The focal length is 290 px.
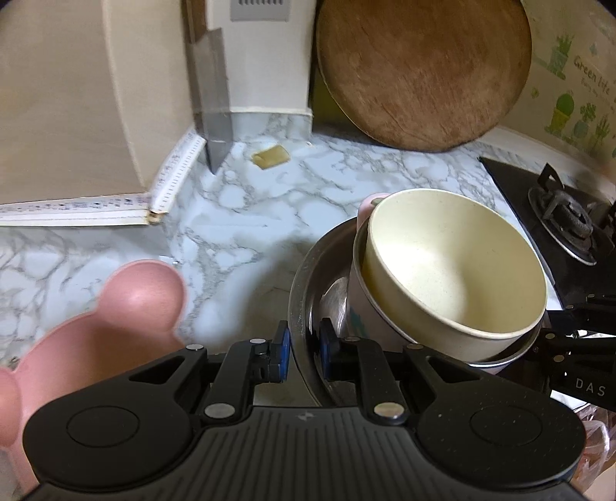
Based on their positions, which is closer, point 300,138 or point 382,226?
point 382,226

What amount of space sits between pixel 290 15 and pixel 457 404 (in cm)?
44.5

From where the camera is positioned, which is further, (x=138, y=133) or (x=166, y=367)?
(x=138, y=133)

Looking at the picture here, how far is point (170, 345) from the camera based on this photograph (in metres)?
0.179

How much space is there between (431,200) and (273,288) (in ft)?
0.542

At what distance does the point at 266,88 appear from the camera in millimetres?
388

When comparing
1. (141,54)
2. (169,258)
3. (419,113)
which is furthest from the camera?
(419,113)

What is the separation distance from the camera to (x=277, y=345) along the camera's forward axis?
0.109 m

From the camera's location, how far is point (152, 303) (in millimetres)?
204

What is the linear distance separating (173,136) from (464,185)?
0.452 meters

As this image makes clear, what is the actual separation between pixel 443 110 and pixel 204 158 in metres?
0.396

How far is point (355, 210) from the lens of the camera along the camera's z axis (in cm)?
35.8

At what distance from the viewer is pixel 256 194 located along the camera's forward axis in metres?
0.364

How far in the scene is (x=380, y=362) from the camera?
0.083m

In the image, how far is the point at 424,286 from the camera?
7.21 inches

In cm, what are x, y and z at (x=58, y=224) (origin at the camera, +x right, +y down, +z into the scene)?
(-27.8, -3.5, 23.5)

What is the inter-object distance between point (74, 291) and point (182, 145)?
21.6cm

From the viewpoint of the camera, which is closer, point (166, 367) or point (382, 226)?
point (166, 367)

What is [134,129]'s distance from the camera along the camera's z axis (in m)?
0.199

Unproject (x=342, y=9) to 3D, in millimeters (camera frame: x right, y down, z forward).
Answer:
(50, -324, 274)

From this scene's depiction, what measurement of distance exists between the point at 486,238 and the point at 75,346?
0.320 meters

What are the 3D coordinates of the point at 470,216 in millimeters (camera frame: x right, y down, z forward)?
(117, -28, 179)

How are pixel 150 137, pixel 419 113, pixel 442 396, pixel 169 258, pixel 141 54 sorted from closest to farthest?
1. pixel 442 396
2. pixel 141 54
3. pixel 150 137
4. pixel 169 258
5. pixel 419 113
